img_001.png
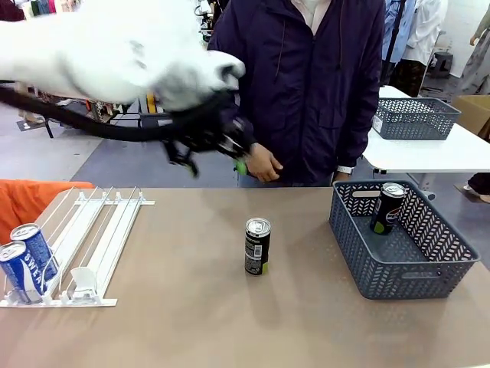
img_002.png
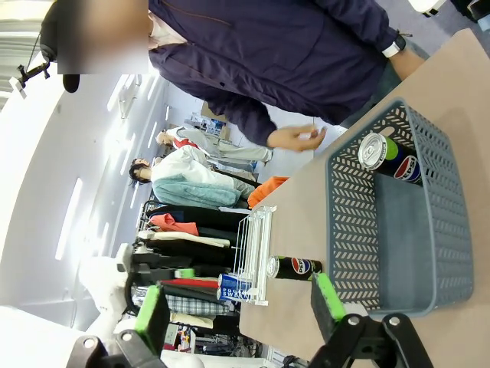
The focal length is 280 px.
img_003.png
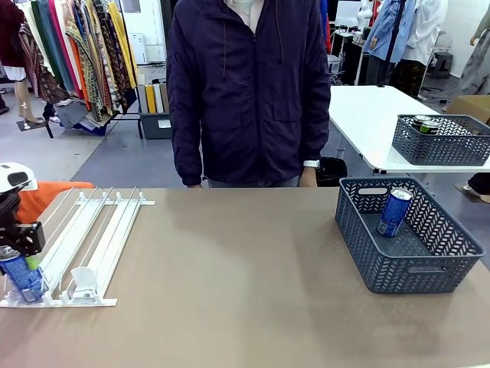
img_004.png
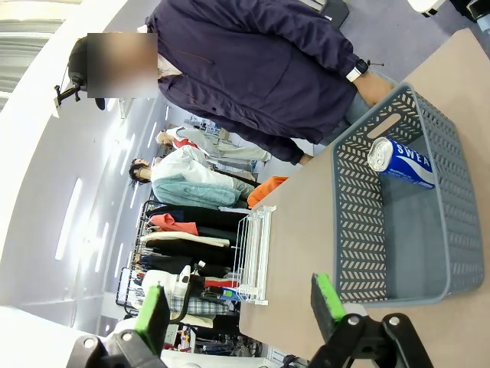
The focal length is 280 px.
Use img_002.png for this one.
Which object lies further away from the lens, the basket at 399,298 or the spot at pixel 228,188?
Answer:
The spot at pixel 228,188.
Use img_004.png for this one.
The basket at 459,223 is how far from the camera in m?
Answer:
0.277 m.
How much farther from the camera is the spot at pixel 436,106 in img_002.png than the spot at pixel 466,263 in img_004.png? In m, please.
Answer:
0.151 m.
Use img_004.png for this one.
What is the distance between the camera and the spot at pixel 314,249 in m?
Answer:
0.751 m.
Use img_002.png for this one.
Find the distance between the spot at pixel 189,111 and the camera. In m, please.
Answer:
5.197 m.
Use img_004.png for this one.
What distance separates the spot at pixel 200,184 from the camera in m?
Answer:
1.835 m.
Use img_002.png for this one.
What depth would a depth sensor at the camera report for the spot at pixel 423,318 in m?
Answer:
0.349 m.
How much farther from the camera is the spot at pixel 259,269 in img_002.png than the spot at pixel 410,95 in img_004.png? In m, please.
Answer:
0.720 m.
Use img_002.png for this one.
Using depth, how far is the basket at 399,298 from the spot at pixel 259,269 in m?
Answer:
0.720 m.
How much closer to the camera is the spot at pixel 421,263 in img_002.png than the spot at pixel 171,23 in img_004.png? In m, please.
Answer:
0.231 m.
